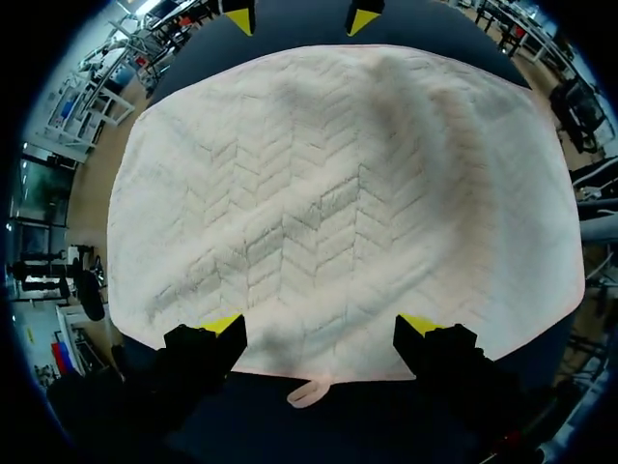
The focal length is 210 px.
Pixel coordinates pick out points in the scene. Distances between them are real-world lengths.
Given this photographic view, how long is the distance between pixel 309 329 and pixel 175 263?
125mm

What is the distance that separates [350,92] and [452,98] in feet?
0.34

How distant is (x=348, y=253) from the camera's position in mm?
132

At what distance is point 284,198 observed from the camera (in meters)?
0.14

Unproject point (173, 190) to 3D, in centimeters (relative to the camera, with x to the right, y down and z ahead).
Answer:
(-13.4, -4.5, 15.4)

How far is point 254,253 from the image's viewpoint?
13.8cm

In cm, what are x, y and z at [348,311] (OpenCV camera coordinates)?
(2.1, 4.8, 12.8)

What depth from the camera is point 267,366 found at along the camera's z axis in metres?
0.13

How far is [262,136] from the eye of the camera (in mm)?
147

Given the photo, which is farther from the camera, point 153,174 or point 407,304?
point 153,174

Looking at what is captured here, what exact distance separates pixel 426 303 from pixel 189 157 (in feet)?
0.77

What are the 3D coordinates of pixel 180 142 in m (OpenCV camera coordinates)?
(-0.141, -0.099, 0.160)

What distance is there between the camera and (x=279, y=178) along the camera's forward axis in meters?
0.14

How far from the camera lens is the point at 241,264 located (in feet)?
0.45

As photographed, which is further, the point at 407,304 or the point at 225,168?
the point at 225,168

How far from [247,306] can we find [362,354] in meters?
0.09

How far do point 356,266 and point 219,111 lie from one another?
7.44 inches

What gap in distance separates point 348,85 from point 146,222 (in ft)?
0.77

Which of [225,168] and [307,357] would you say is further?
[225,168]

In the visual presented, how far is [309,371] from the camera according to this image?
0.13 m

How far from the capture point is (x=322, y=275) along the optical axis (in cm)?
13.2
